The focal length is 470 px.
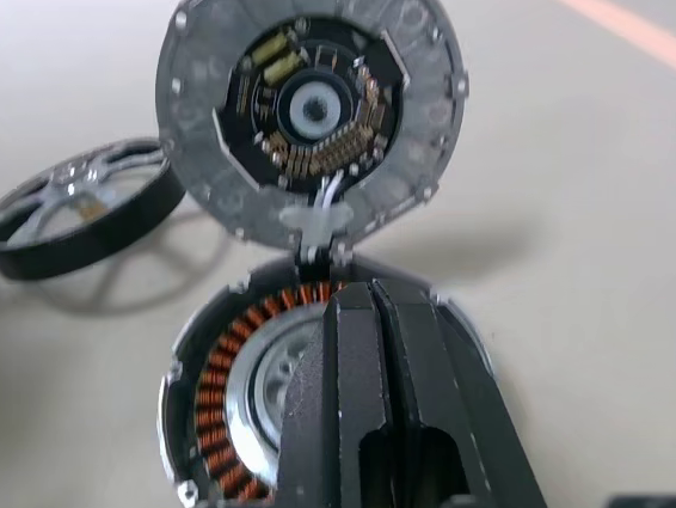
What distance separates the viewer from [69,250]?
0.16 meters

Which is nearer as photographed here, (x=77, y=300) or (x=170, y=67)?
(x=170, y=67)

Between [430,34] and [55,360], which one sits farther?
[55,360]

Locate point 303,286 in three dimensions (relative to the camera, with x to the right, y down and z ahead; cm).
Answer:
(-1.2, 1.1, 15.8)

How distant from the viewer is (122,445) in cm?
15.5

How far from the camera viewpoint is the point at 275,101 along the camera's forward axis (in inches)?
5.47

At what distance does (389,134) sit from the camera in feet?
0.49

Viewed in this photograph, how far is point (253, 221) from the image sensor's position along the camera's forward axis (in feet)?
0.49

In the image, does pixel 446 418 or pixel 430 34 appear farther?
pixel 430 34

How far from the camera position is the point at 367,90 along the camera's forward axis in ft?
0.47

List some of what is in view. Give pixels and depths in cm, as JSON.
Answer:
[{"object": "rotor", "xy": [72, 203], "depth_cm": 19.5}, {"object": "housing", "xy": [221, 402], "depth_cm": 13.6}, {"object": "lid", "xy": [309, 103], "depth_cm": 14.2}]

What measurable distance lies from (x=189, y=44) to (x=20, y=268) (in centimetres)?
10.6

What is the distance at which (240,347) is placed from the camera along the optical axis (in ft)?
0.48

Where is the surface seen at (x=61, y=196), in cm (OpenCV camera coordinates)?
(-12.0, -2.5, 19.7)

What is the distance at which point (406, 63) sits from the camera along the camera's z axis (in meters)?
0.14

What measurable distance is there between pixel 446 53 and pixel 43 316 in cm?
18.3

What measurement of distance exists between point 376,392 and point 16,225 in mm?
194

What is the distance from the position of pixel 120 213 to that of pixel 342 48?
9.6 cm
